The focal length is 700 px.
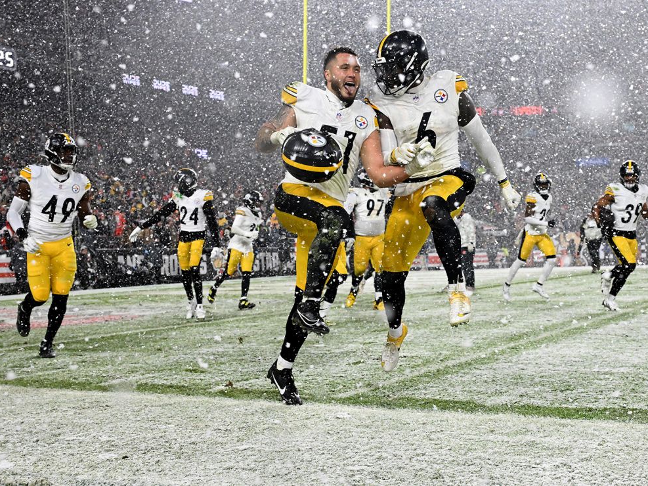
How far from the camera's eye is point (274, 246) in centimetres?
2281

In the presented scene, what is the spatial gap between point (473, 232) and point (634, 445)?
11819 millimetres

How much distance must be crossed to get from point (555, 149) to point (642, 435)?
39107 mm

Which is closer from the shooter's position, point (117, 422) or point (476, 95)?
point (117, 422)

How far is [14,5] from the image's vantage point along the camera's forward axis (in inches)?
792

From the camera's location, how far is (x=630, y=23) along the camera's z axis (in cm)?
3536

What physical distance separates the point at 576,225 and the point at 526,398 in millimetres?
29743

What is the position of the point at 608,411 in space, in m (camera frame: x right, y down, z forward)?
(1.60, 0.95, 3.94)

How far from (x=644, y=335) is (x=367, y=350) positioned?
302 cm

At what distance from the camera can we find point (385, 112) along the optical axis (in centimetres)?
467

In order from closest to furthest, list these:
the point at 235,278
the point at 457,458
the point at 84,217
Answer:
the point at 457,458 → the point at 84,217 → the point at 235,278

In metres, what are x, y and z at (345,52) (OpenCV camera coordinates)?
(0.14, -1.26, 4.65)

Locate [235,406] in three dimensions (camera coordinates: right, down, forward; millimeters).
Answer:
(-532, 983, 4236)

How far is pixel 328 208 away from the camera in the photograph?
4.22 m

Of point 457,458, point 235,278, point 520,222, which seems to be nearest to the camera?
point 457,458

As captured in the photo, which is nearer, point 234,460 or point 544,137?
point 234,460

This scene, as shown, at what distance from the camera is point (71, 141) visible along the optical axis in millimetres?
6895

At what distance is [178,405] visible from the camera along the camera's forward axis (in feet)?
14.1

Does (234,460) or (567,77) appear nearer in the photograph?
(234,460)

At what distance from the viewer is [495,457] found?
3044mm

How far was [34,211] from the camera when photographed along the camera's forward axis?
6980mm

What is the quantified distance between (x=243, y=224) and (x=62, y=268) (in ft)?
16.9

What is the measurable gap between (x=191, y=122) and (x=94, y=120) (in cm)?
431
